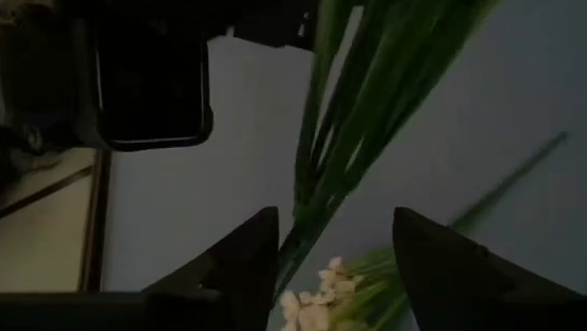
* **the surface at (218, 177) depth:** 47.6 cm
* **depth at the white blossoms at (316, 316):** 29.8 cm
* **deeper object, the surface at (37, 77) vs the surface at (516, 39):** the surface at (516, 39)
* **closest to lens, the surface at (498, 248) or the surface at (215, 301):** the surface at (215, 301)
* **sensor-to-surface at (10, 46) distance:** 11.7 cm
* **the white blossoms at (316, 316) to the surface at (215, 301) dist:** 26.9 cm
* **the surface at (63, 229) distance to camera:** 202.4 cm
